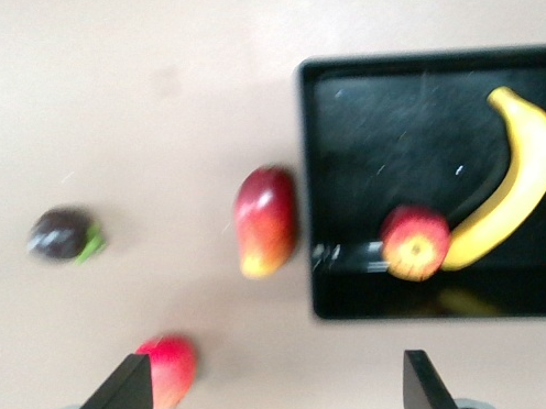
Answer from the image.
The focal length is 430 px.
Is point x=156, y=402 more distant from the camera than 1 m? no
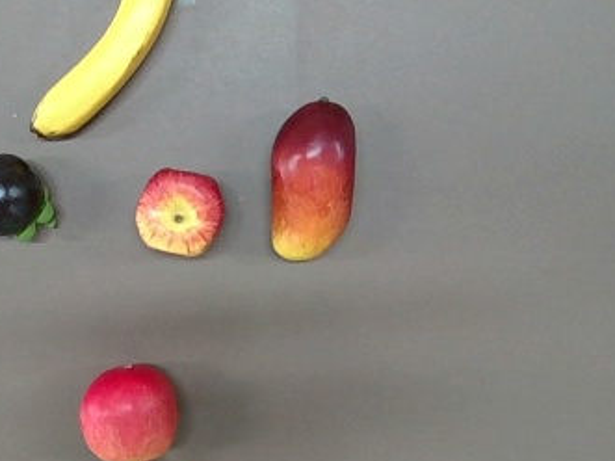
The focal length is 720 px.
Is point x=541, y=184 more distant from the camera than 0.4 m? yes
